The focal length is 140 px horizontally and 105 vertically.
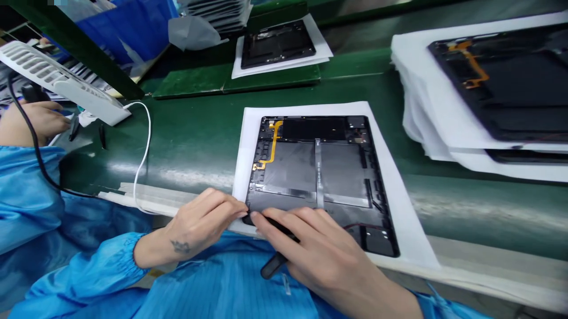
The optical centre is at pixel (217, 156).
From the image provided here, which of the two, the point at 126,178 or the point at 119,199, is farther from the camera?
the point at 126,178

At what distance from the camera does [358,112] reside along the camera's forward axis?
0.222 metres

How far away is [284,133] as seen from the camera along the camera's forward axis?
9.43 inches

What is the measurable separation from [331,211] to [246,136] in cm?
18.3

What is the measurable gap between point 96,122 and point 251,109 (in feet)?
1.518

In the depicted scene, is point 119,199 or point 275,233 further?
point 119,199

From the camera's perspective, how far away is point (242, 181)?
0.215 meters

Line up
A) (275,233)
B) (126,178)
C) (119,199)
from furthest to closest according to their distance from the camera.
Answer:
(126,178) → (119,199) → (275,233)

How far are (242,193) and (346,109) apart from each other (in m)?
0.246

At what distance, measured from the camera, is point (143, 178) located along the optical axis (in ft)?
0.946

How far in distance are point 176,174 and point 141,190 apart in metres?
0.078

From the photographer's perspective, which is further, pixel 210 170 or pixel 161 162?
pixel 161 162

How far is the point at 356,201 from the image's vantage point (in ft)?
0.563

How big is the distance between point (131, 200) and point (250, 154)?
237 millimetres

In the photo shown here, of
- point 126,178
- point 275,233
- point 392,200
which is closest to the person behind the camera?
point 275,233

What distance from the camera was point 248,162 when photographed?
0.740ft

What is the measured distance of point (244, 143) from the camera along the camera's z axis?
24.5 cm

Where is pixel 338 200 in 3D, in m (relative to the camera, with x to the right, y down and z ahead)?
(0.151, 0.073, 0.176)

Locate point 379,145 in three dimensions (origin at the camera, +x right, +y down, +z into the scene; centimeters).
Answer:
(22.2, -1.9, 19.2)

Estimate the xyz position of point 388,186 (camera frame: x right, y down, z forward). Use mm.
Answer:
(205, 47, 168)

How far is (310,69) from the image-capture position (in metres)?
0.285

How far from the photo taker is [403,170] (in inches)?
6.86

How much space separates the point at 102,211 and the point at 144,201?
384mm
